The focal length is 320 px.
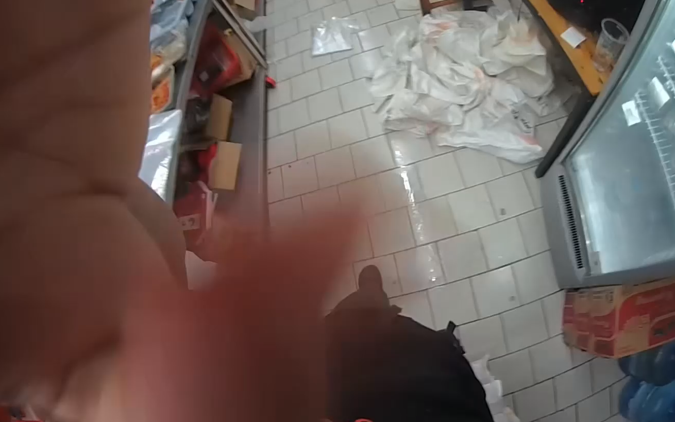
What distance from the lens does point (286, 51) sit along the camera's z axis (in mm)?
2050

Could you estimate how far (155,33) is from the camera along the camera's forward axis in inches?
41.86

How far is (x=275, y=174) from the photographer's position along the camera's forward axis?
196.3 cm

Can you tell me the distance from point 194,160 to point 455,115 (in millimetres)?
1303

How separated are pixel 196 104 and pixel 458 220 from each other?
1525 mm

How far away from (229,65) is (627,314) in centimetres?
218.0

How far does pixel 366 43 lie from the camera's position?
6.062 ft

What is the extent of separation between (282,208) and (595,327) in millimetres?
1680

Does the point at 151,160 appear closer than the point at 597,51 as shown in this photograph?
No

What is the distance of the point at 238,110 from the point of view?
6.085 feet

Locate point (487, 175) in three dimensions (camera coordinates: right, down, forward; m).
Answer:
(0.728, -0.157, 1.416)

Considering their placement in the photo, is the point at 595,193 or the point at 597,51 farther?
the point at 595,193

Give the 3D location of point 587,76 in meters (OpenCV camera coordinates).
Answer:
(0.734, -0.365, 0.650)

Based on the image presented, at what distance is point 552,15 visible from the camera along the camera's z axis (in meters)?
0.711

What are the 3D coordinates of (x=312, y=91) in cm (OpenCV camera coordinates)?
(-16.3, -75.5, 190.8)

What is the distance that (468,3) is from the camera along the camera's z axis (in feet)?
5.132

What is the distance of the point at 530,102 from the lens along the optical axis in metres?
1.375

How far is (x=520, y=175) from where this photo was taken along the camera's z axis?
1.407m

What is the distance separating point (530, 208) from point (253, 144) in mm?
1511

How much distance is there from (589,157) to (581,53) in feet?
1.315
